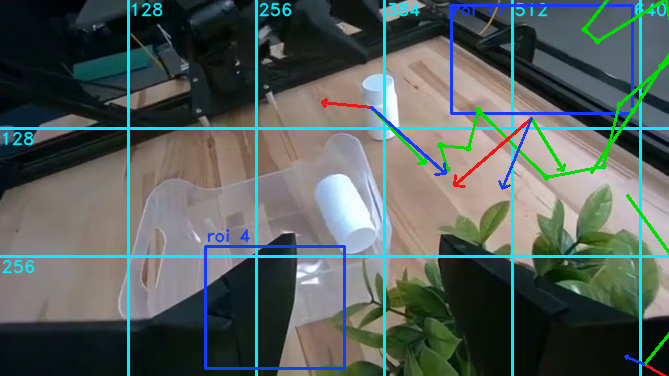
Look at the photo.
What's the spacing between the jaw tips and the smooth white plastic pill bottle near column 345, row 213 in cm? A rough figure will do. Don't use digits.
Nineteen centimetres

